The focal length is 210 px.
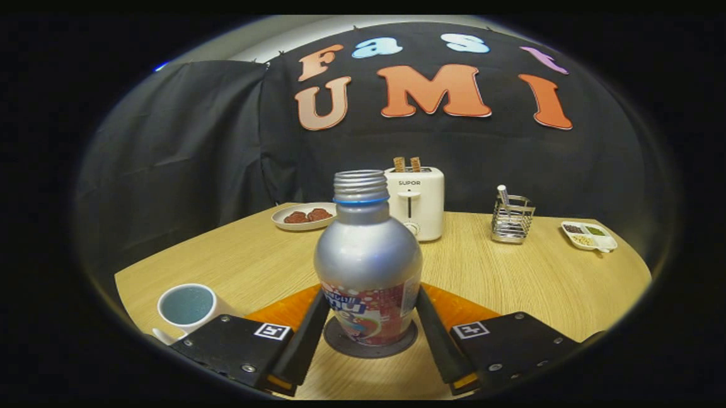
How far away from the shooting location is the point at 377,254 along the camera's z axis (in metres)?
0.101

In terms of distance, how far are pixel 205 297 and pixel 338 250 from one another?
17.2 cm

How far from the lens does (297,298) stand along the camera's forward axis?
12.0 cm

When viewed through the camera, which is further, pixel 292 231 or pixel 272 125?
pixel 272 125

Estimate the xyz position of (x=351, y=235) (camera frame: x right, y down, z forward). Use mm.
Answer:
(-6, 19, 107)

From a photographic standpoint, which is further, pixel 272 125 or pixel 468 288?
pixel 272 125

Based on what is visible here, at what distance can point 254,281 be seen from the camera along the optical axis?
289mm

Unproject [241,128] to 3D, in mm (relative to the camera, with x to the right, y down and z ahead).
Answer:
(-571, -415, 786)

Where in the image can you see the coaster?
(370,352)

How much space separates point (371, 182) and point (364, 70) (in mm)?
776

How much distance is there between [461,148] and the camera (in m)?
0.603

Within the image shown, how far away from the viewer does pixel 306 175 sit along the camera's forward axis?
36.22 inches

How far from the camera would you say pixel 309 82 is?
2.423 feet

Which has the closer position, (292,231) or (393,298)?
(393,298)

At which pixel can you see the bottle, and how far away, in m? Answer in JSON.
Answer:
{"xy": [368, 258], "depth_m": 0.100}

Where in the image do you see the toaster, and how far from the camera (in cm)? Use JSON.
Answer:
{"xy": [418, 201], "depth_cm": 38.8}

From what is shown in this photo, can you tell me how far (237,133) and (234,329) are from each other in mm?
991

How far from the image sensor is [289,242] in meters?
0.452

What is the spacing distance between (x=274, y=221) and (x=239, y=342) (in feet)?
1.589

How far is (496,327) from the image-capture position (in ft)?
0.212

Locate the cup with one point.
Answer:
(188, 306)
